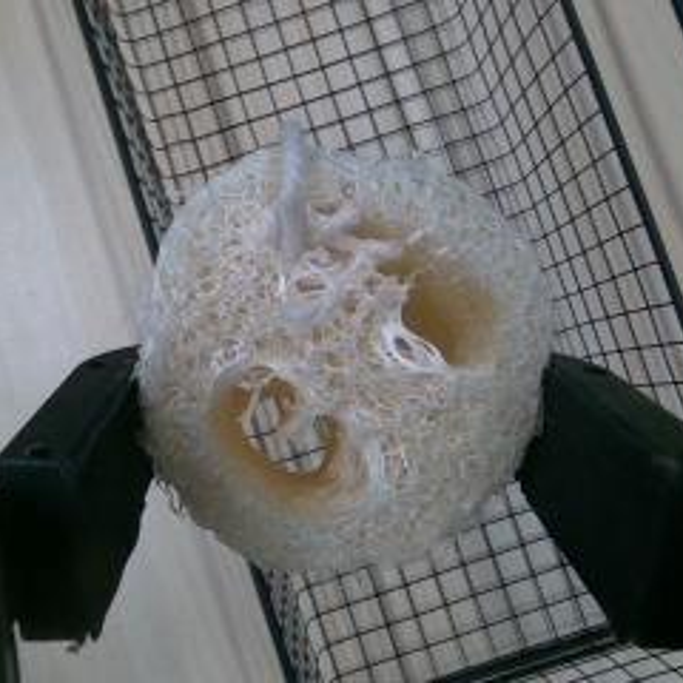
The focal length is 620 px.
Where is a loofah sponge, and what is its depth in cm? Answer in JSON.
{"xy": [348, 323], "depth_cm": 8.2}
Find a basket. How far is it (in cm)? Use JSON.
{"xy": [453, 81], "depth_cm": 26.9}
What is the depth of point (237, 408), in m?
0.09
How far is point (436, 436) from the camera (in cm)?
8.3
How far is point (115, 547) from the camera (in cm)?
8.2
